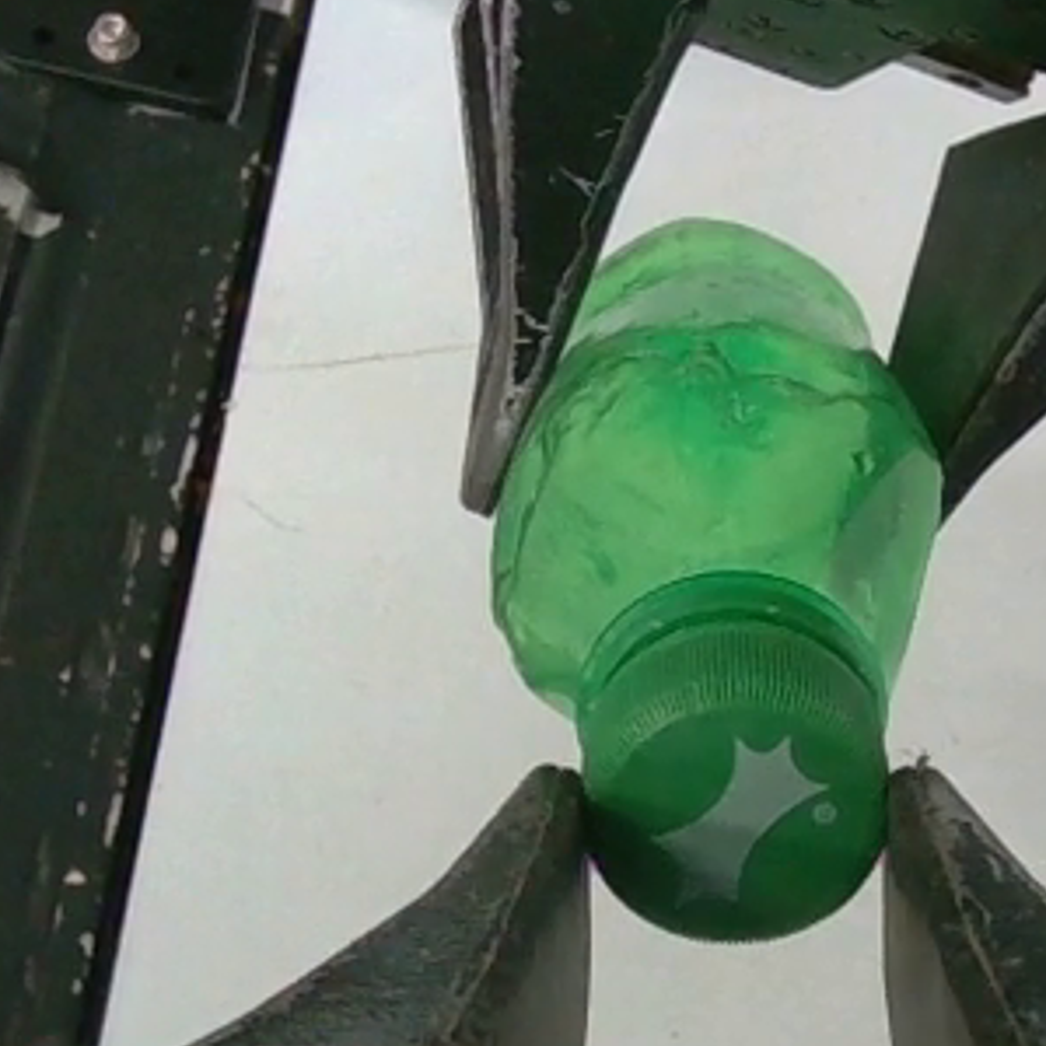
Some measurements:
Input: Along the camera's axes, how far is it from the green bottle at (x=715, y=526) to the small green cap at (x=736, y=718) in each of left/right, up/down and forward/back? A rough figure will do.
Output: Right by 0cm, down by 2cm, back by 3cm.
Input: Based on the image, is the small green cap at (x=736, y=718) less than 6cm across?
Options: No | Yes
Output: Yes
